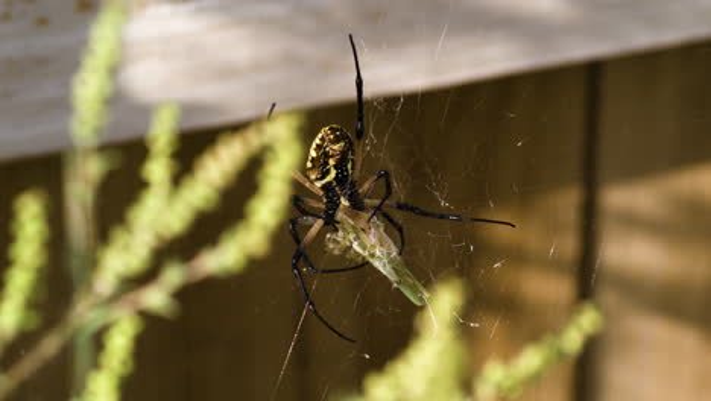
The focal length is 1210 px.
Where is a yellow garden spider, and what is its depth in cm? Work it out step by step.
Position in the image: (353, 208)
Opposite edges: (350, 35), (350, 339)
Size in the image = 339 − 35 = 304 px
Physical size ≈ 7.2 cm
Depth = focal length × physical size / size in the image = 1210 × 7.2 / 304 = 28.7 cm
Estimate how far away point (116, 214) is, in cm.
31.0
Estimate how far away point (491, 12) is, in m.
0.307
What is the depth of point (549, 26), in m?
0.313
